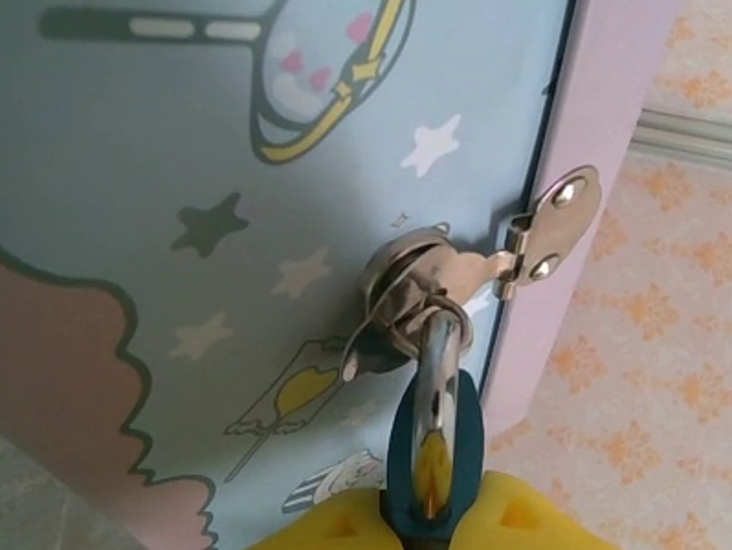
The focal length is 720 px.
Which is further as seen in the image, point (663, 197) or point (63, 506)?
point (663, 197)

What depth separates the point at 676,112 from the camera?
74.3 cm

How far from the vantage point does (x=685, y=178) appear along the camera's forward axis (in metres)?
0.750

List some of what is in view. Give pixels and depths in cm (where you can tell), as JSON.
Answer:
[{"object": "tin", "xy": [112, 189]}, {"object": "padlock", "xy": [454, 457], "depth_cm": 8.6}]

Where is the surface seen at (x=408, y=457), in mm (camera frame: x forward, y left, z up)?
(86, -5, -22)

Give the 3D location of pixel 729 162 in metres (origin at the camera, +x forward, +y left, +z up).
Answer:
(0.740, -0.387, 0.120)

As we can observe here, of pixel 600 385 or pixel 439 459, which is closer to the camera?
pixel 439 459

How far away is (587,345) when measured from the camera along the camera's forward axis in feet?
2.302

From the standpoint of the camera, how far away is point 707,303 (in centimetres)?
70.3

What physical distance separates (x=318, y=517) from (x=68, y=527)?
0.709ft

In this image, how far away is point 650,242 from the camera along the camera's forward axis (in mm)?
731

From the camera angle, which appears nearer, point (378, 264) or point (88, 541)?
point (378, 264)

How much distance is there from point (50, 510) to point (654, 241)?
0.639 metres

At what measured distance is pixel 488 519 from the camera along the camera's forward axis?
0.267ft

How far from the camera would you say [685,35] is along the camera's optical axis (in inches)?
25.26

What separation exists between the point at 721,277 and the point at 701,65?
0.213 m

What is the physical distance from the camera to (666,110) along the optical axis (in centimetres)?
74.6
